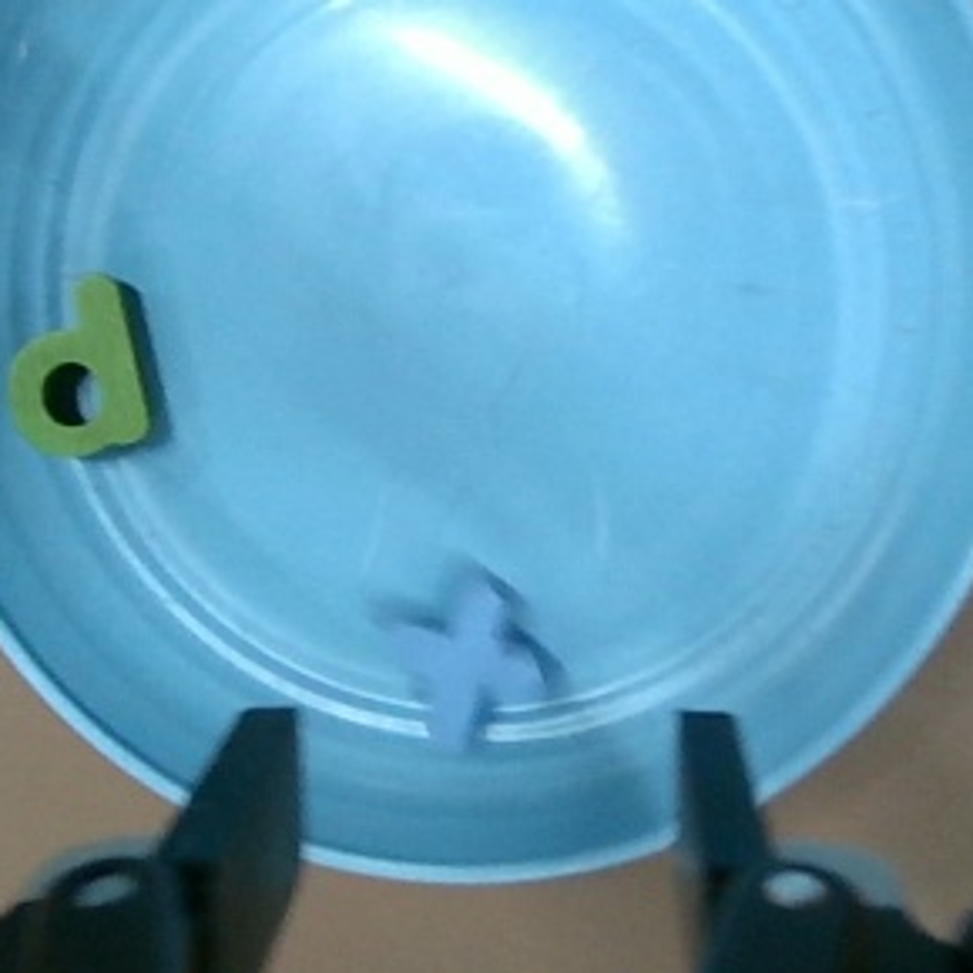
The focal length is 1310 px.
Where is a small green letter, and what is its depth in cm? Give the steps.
Location: (78, 404)
Edge pixels: (10, 377), (136, 358)
Size in pixels = sqrt((136 - 10)**2 + (377 - 358)**2) = 127 px
True size ~ 2.3 cm
Distance from the camera = focal length * true size / size in pixels = 1310 * 2.3 / 127 = 23.7 cm
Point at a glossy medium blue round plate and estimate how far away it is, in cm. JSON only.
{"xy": [468, 229], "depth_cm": 23.6}
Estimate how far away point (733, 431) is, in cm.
23.0
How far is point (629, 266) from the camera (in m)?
0.231
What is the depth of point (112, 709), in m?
0.233
